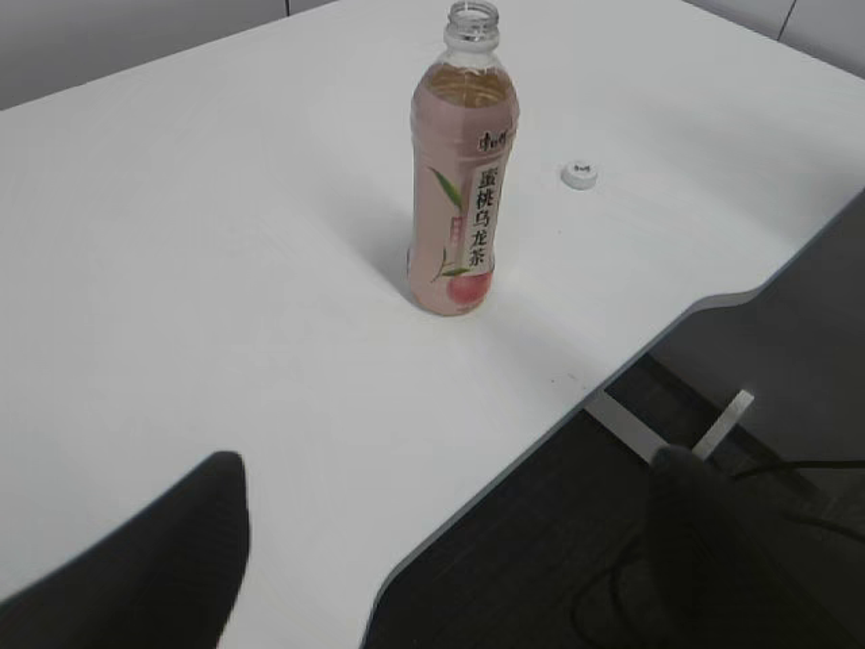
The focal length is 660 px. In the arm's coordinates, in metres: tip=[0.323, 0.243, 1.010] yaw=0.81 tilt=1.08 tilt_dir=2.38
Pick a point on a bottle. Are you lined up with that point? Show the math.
Bottle: at (464, 176)
Spot straight below the gripper: below the image
Error right in the image: about 0.013 m
Error up in the image: about 0.246 m
Image right, in the arm's axes = (cos(yaw), sin(yaw)) = (cos(0.81), sin(0.81)) = (0.689, 0.724)
Image up, in the arm's axes = (-sin(yaw), cos(yaw)) = (-0.724, 0.689)
Move = error right * image right + error up * image up = 0.013 * (0.689, 0.724) + 0.246 * (-0.724, 0.689) = (-0.169, 0.179) m
New position = tip + move = (0.323, 0.243) + (-0.169, 0.179) = (0.154, 0.422) m
Distance to move = sqrt((-0.169)^2 + 0.179^2) = 0.246 m
Lined up (within 0.02 m)? 0.246 >= 0.02, so no
